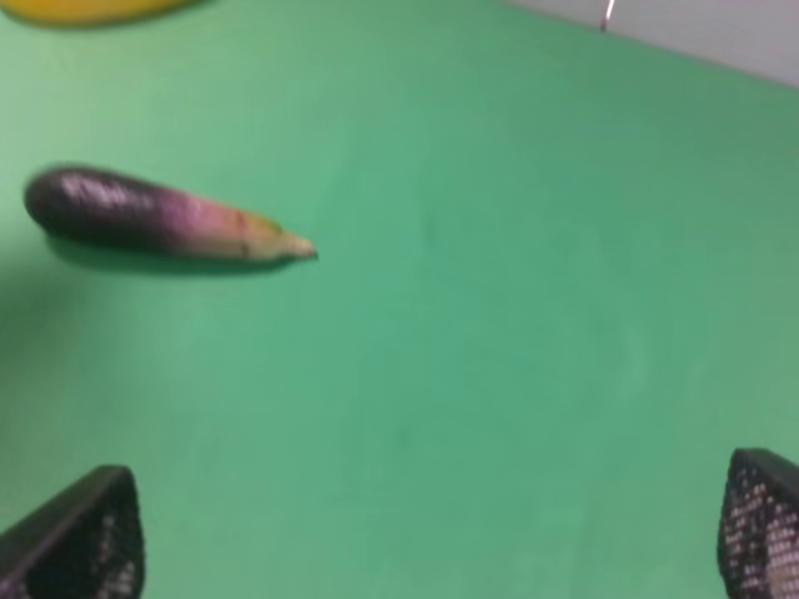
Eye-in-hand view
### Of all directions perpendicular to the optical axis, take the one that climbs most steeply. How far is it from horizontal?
36 deg

